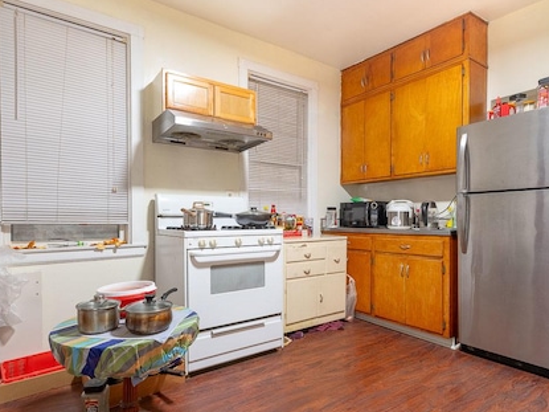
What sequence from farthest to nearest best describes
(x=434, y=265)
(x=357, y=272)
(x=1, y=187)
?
(x=357, y=272), (x=434, y=265), (x=1, y=187)

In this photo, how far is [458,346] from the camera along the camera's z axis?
2.64 metres

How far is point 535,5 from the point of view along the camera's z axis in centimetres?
289

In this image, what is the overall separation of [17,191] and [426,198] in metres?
3.42

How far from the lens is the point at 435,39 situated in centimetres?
320

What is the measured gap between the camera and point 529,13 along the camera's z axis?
2.92 meters

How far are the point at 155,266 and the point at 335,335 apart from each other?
162cm

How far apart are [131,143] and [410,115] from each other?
8.15ft

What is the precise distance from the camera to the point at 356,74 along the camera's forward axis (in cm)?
395

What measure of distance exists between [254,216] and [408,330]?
1.67 metres

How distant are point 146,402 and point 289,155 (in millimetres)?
2598

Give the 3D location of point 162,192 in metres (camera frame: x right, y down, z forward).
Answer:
(-0.91, -0.10, 2.90)

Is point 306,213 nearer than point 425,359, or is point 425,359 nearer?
point 425,359

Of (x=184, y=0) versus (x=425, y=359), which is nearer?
(x=425, y=359)

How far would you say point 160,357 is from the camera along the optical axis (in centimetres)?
135

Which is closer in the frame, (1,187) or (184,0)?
(1,187)

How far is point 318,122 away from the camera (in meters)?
3.93

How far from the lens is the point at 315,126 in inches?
153

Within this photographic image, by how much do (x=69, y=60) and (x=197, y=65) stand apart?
96cm

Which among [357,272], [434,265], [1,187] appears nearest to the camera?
[1,187]

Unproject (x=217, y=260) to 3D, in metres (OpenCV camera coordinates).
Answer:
(-0.38, 0.37, 2.34)

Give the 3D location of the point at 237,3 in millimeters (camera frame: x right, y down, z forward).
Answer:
(-290, -1597, 2916)

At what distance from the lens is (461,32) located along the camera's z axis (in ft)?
9.91
